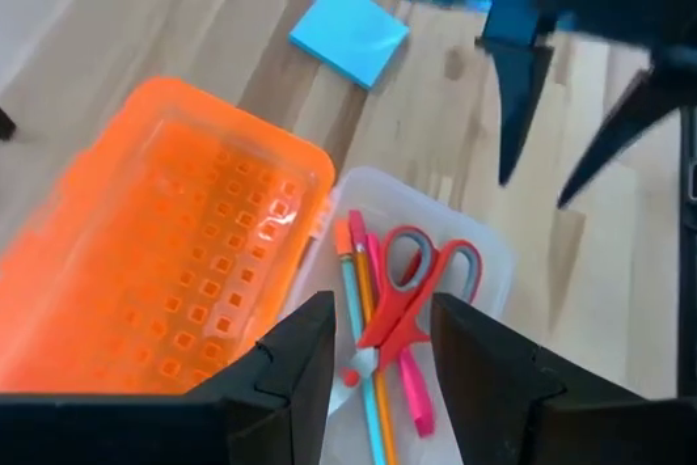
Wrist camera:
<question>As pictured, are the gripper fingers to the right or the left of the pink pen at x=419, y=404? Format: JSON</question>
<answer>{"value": "left"}</answer>
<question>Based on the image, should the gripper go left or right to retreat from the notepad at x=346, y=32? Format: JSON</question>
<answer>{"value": "right"}</answer>
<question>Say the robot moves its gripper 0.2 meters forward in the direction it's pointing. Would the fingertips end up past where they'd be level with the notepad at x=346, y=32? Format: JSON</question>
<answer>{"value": false}</answer>
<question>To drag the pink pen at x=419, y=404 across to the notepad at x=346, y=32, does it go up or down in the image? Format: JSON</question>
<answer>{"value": "up"}</answer>
